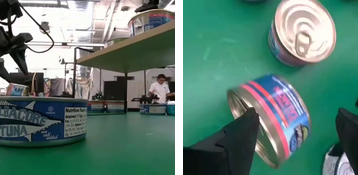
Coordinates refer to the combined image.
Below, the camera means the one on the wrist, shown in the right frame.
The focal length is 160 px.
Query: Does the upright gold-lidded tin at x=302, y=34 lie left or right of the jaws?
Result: right
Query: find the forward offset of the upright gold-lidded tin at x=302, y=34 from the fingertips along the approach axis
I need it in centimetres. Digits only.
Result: 10.3
